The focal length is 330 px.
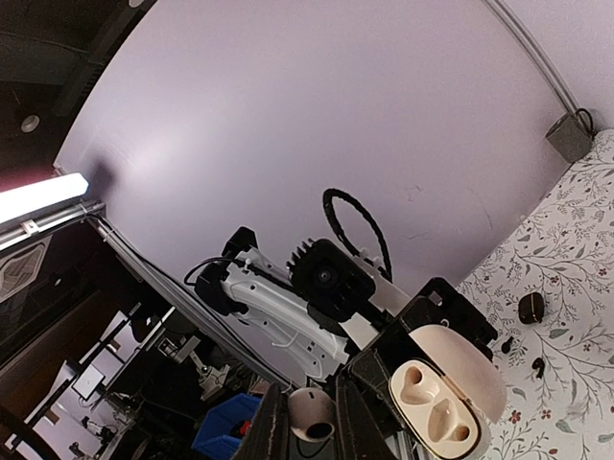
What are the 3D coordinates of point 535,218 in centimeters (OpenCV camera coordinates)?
(47.4, -1.9, 57.0)

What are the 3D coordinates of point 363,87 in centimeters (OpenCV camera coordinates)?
(11.2, -28.7, 62.1)

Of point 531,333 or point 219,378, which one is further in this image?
point 219,378

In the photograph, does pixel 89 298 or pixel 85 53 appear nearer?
pixel 85 53

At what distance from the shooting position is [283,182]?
0.685 metres

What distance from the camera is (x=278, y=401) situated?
3.07 inches

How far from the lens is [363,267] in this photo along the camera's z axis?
0.719ft

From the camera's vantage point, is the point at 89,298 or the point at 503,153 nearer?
the point at 503,153

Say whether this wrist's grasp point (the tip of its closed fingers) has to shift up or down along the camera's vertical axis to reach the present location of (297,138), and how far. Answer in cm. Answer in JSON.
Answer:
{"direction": "up", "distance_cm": 23.7}

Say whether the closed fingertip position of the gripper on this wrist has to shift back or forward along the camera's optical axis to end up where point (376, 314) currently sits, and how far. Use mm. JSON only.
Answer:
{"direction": "forward", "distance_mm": 117}

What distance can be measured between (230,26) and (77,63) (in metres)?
2.175

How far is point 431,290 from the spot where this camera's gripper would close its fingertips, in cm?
14.3

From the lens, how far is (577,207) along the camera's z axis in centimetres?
48.0

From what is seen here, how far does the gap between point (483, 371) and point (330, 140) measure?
0.603 metres

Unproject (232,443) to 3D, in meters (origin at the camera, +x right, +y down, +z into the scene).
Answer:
(-0.189, 0.537, 0.682)

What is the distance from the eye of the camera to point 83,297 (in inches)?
155.55

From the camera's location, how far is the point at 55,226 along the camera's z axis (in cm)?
54.6

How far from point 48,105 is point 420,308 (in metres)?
2.806

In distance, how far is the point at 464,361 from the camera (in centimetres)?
10.4

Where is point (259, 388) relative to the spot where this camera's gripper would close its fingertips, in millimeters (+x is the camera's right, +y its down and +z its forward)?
(-159, 466, 871)

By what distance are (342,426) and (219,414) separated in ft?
3.284

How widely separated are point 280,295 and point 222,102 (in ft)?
1.508

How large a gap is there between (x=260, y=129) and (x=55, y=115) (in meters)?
2.424

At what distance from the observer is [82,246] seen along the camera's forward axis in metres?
3.467

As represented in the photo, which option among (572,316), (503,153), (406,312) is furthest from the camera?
(503,153)

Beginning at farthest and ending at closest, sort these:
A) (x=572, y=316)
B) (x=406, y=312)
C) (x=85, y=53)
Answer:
(x=85, y=53), (x=572, y=316), (x=406, y=312)

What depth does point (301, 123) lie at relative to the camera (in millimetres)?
648
